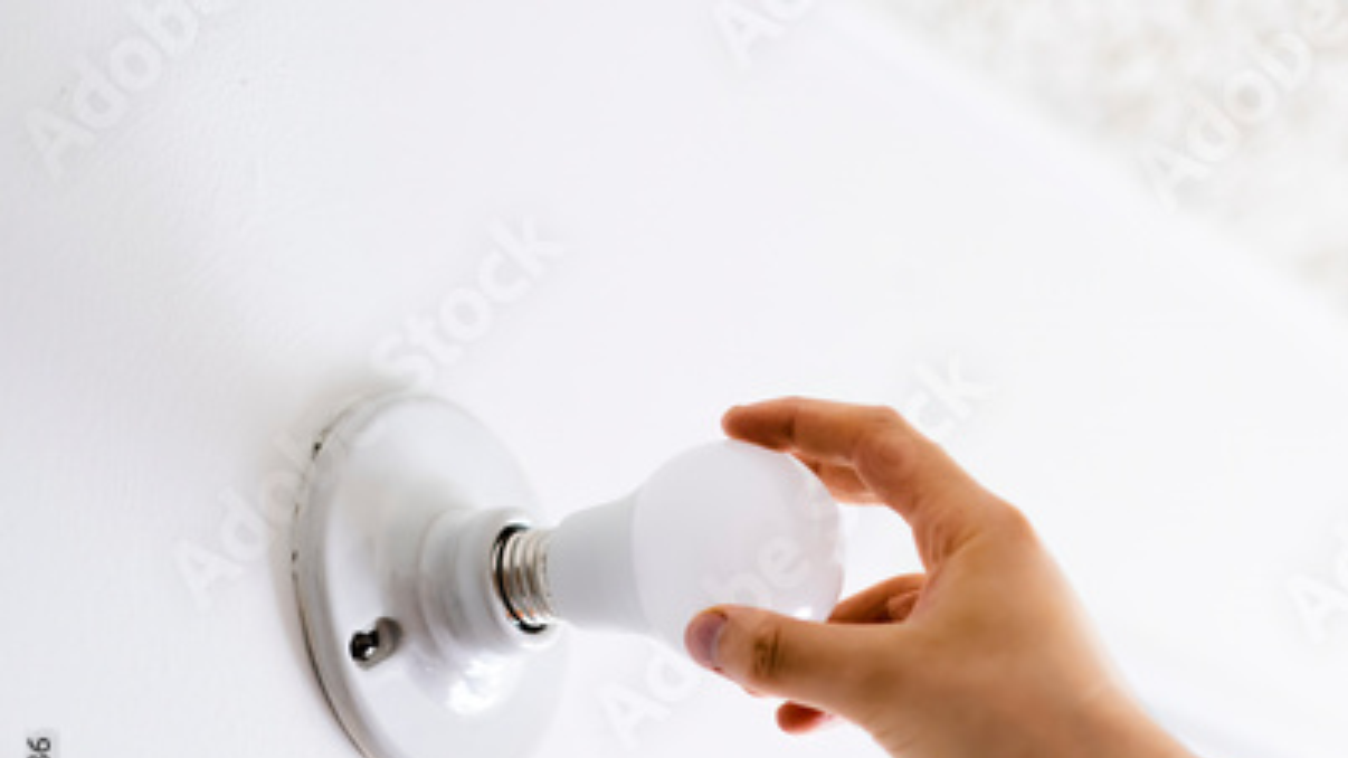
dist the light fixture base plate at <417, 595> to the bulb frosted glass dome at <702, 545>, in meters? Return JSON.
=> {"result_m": 0.097}
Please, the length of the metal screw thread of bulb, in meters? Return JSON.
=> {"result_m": 0.028}
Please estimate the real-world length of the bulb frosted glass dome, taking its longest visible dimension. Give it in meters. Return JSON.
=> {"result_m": 0.074}
